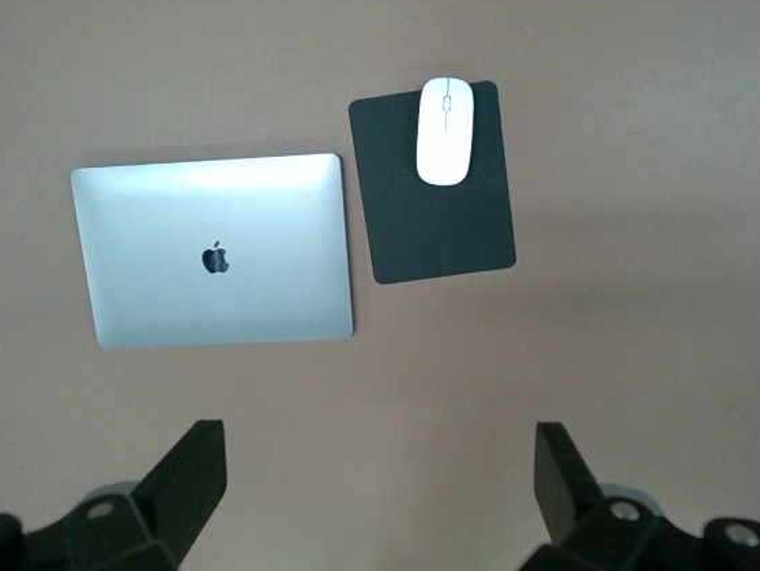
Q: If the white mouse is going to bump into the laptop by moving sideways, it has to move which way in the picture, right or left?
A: left
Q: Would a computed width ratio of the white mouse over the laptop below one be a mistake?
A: no
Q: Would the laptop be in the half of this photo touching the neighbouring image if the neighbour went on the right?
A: no
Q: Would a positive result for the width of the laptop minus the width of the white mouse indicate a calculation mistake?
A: no
